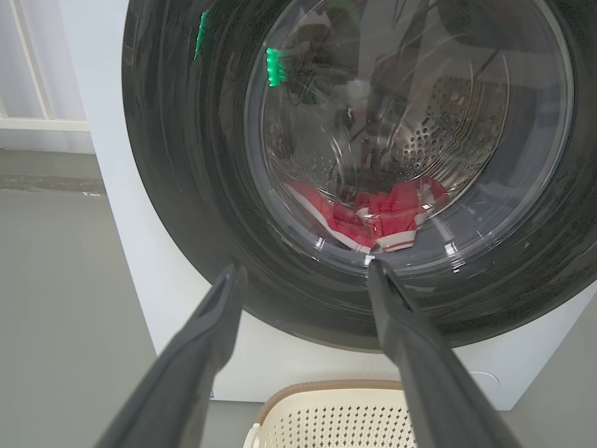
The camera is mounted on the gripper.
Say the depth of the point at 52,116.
The depth is 934 millimeters.

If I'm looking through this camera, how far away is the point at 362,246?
362 millimeters, roughly.

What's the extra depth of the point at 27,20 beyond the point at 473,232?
The point at 27,20 is 460 millimeters farther back.

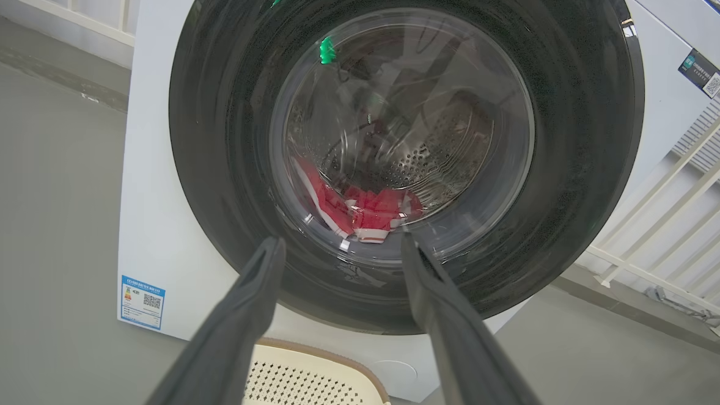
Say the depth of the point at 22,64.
The depth is 735 millimeters.

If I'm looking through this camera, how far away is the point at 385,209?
402 millimeters, roughly.

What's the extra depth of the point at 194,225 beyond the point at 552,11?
The point at 194,225 is 129 millimeters farther back.

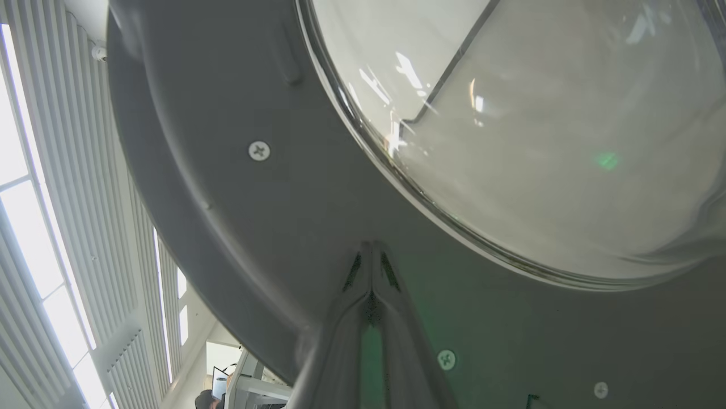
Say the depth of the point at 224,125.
The depth is 85 millimeters.

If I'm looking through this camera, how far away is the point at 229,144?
84 millimeters, roughly.

